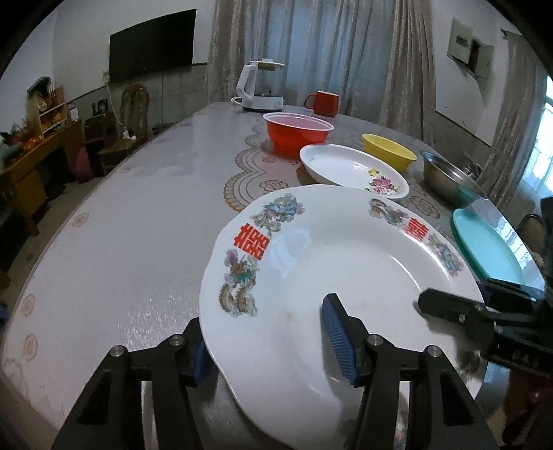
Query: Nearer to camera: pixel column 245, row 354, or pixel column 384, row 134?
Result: pixel column 245, row 354
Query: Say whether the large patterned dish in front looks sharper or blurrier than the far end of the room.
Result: The large dish in front looks sharper than the far end of the room.
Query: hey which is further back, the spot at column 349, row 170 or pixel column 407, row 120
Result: pixel column 407, row 120
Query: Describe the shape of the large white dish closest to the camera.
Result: The large white dish is oval with a smooth, rounded rim.
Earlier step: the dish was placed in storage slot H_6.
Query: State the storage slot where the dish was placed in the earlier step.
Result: The dish was placed in storage slot H_6.
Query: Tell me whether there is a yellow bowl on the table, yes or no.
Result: Yes, there is a yellow bowl on the table.
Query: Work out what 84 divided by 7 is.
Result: 84 divided by 7 is 12.
